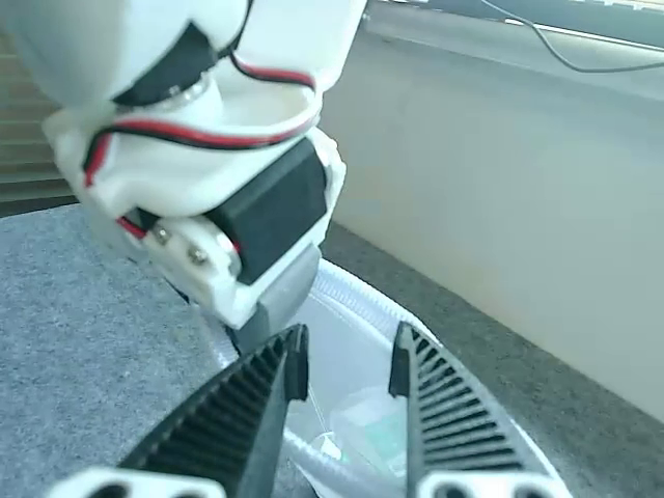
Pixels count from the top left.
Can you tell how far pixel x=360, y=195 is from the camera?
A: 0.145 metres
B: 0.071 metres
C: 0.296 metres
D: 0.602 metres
D: 0.602 metres
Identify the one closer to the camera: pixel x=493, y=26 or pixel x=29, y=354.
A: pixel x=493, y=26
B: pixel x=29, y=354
B: pixel x=29, y=354
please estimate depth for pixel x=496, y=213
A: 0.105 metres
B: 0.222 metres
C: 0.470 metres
C: 0.470 metres
